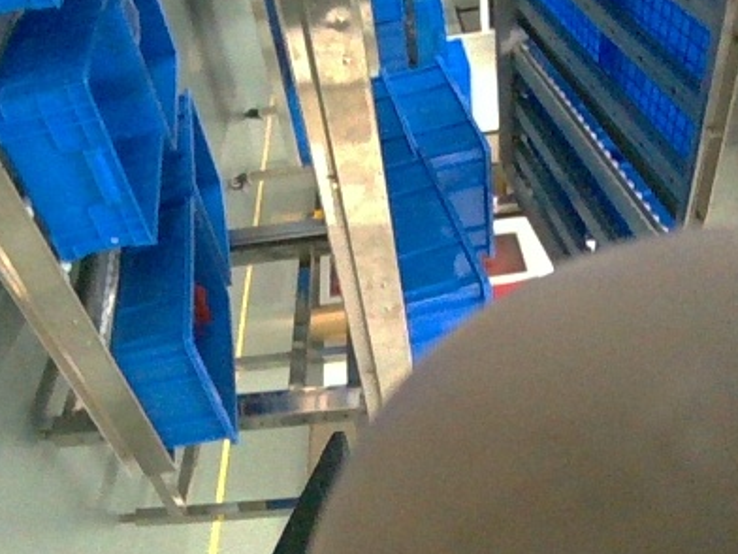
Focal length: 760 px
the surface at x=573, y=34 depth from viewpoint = 1.59 m
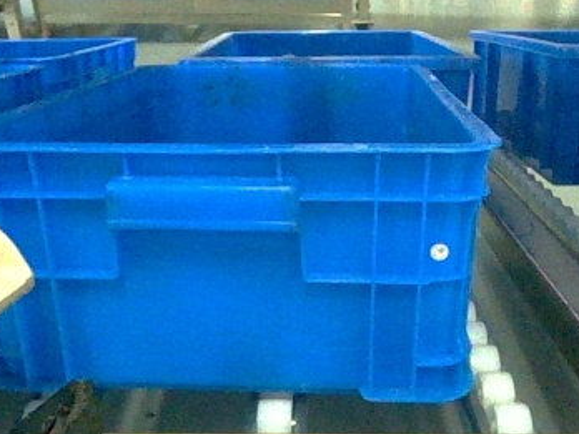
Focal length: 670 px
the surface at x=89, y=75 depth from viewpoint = 0.93 m
